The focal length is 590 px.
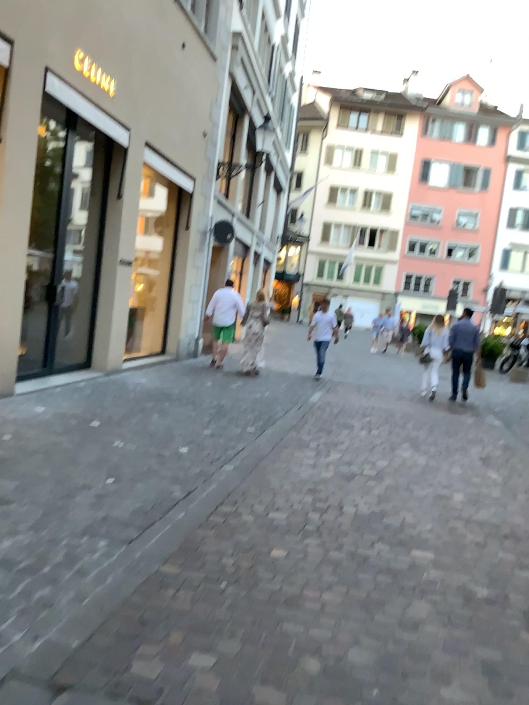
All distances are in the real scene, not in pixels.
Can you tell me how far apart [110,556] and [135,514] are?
1.76 feet

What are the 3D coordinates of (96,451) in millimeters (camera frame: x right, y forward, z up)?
(-1239, 4352, -793)

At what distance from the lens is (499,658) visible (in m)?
2.43

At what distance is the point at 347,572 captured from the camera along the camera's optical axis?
10.2 feet

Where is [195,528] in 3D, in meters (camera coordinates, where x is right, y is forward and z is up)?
(-0.40, 3.46, -1.09)

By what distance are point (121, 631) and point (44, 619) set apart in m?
0.32

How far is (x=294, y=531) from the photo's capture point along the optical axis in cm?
360

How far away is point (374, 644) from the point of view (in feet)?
8.04

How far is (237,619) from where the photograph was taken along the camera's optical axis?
251cm

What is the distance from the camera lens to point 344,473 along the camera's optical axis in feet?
15.4

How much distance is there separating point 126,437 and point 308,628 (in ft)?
8.53

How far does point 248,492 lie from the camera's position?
13.4ft

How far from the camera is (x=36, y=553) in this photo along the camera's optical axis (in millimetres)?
2938

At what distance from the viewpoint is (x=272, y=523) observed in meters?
3.68

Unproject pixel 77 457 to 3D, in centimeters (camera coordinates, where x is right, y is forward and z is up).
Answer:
(-133, 419, -80)
